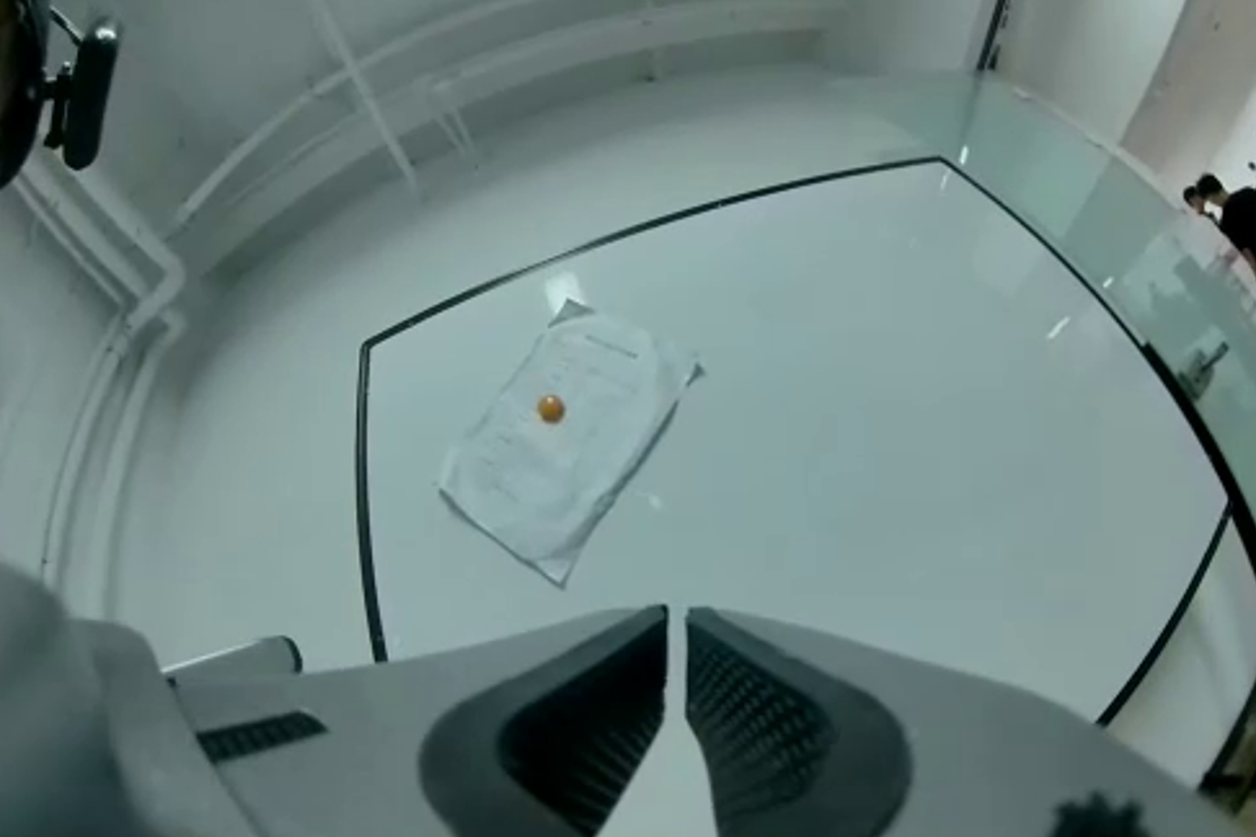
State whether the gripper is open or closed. The gripper is nearly closed, with only a narrow gap between its fingertips.
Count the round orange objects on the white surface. Just one.
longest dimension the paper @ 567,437 Approx. 303mm
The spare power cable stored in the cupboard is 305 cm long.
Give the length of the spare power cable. The spare power cable is 305 cm long.
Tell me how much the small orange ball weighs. I can't tell its weight from a photo.
